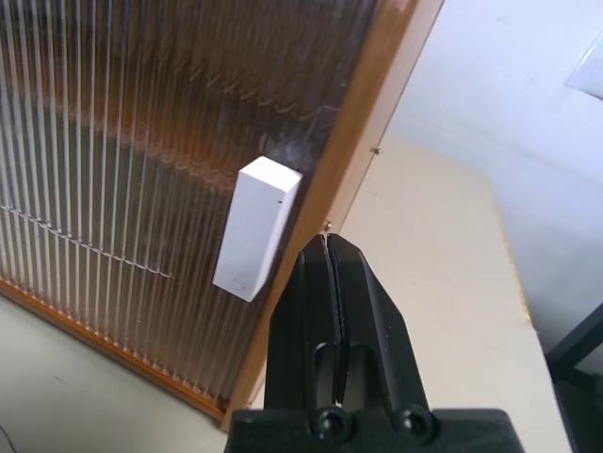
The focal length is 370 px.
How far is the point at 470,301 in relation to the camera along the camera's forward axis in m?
0.401

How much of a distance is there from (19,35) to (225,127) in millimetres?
106

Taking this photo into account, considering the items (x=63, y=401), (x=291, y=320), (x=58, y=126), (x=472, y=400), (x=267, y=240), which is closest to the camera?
(x=291, y=320)

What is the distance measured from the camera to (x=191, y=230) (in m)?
0.160

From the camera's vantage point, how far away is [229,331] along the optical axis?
0.586ft

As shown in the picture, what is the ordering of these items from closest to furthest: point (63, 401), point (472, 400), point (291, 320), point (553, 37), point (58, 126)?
point (291, 320)
point (58, 126)
point (63, 401)
point (472, 400)
point (553, 37)

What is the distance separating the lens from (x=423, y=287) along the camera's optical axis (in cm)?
39.9

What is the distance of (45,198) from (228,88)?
143 mm

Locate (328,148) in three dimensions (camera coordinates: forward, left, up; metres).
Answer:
(0.120, -0.010, 0.025)

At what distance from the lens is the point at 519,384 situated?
32.8 centimetres

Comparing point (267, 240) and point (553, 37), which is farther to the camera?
point (553, 37)

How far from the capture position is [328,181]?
12.6 cm

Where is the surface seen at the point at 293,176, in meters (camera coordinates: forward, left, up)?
(0.125, 0.001, 0.016)

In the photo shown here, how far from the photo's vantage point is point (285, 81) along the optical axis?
0.115m

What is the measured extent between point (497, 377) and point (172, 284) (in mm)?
300

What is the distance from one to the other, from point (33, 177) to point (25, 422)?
0.137 metres

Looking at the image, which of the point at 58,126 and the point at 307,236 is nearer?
the point at 307,236

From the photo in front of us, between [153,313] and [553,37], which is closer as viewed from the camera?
[153,313]

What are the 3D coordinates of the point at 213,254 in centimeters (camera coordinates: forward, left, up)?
(16.1, 3.7, -1.2)

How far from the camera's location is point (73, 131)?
172mm

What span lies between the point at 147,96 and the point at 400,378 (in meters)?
0.139

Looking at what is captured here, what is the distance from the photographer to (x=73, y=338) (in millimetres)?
250

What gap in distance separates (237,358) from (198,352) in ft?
0.127
